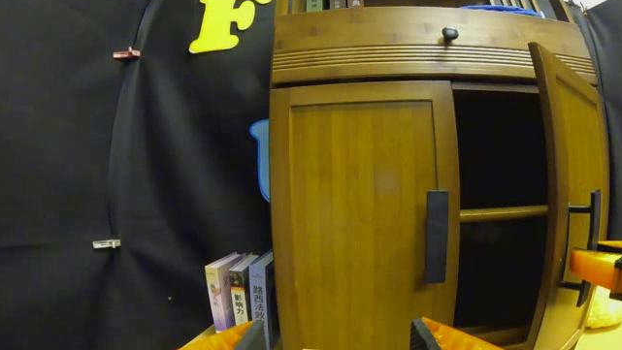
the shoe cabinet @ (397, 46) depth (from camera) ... 39 centimeters
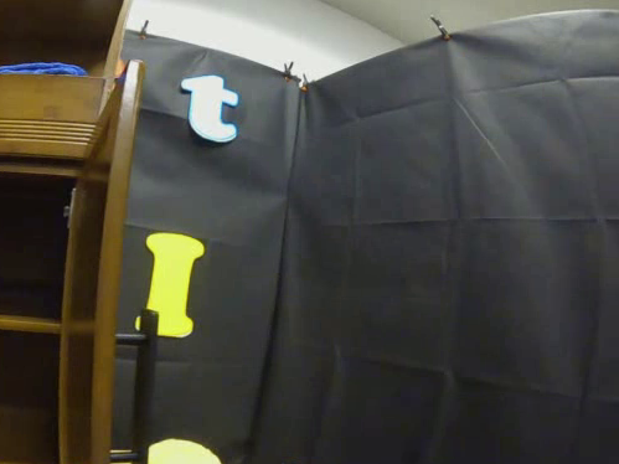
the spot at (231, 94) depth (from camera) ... 120 centimeters
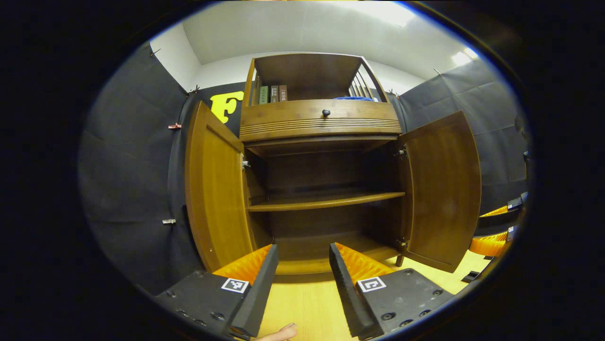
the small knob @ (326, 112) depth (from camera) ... 46 centimeters
